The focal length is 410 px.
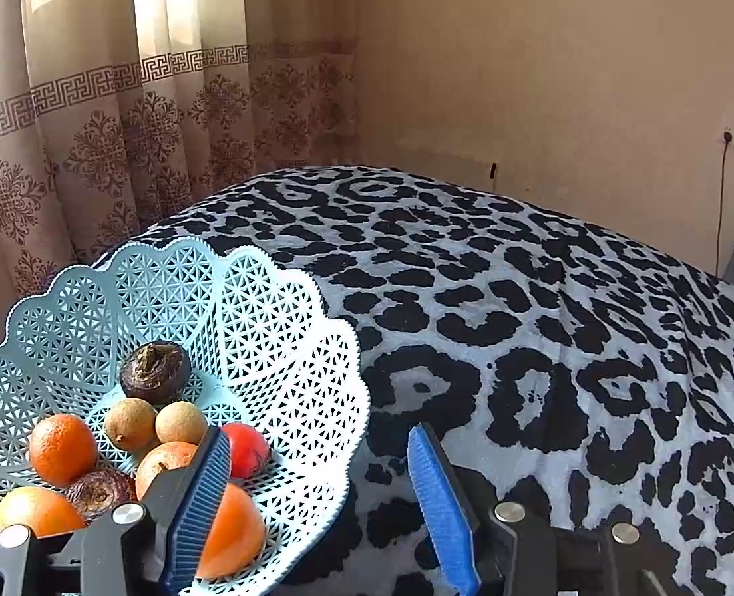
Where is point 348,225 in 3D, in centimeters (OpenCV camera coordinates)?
(-1.7, -6.7, 37.6)

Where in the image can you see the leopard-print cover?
[555,322]

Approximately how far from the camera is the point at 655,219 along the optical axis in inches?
50.26

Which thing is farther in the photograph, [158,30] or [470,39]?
[470,39]

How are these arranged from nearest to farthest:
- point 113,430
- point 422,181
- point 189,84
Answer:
point 113,430 < point 422,181 < point 189,84

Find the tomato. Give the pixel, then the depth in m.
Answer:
(247,450), 0.171 m

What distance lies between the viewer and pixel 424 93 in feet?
4.654

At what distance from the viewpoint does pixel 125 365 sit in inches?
7.86

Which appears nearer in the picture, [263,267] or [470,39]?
[263,267]

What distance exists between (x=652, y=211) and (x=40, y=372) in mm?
1734

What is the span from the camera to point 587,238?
1.274 feet

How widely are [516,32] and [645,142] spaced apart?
23.85 inches

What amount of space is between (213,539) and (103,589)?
0.270ft

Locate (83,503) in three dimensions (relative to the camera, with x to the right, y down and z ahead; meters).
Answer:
(-0.125, 0.091, 0.133)

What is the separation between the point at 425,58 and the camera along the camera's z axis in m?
1.340

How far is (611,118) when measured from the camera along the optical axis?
119.7 cm

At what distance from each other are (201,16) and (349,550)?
971mm

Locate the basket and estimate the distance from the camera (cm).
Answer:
(255, 322), 22.8 cm

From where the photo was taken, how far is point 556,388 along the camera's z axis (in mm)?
230

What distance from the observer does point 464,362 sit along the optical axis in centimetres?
24.4
